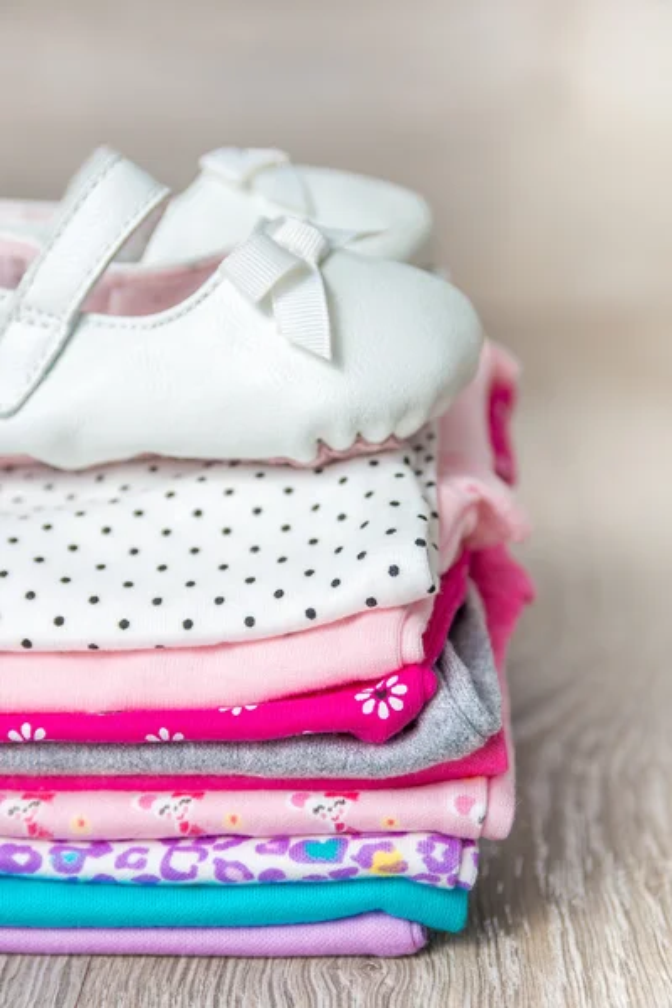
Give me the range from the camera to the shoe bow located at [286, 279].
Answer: approx. 12 in
